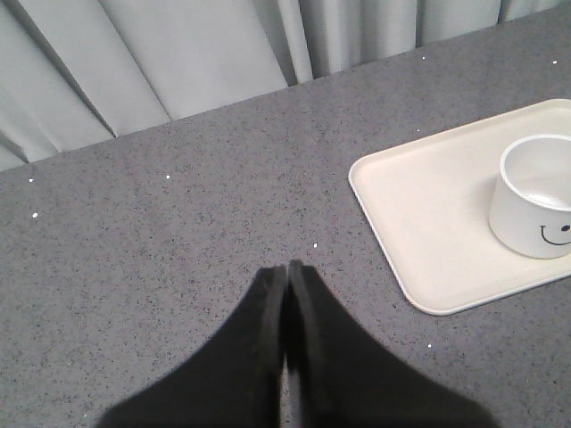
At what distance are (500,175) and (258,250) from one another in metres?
0.261

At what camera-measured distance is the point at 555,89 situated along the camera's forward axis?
575 mm

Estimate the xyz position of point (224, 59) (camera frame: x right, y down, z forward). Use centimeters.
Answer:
(-8.9, -19.5, 63.5)

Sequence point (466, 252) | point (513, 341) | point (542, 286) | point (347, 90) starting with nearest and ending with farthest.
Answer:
point (513, 341), point (542, 286), point (466, 252), point (347, 90)

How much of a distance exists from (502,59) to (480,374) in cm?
45.6

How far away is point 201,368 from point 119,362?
0.433m

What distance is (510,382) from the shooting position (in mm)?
368

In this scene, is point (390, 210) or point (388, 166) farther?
point (388, 166)

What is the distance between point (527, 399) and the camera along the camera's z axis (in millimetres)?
358

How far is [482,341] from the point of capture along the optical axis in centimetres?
39.4

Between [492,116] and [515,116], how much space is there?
26mm

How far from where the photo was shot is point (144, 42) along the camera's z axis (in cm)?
59.7

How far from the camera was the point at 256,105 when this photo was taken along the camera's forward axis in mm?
672

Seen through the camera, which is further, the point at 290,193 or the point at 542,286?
the point at 290,193

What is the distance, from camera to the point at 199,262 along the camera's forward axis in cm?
50.5

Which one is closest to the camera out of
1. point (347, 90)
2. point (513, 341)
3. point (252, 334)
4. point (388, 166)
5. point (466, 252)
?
point (252, 334)

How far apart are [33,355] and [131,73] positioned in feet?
1.211

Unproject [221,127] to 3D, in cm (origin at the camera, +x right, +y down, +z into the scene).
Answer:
(-9.6, -9.9, 65.2)

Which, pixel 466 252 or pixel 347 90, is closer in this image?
pixel 466 252

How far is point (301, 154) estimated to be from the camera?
1.927 ft

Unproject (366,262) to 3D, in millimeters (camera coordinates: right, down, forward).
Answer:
(85, 73, 467)

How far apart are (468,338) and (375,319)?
0.275ft

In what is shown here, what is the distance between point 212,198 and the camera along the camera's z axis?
56.4 centimetres
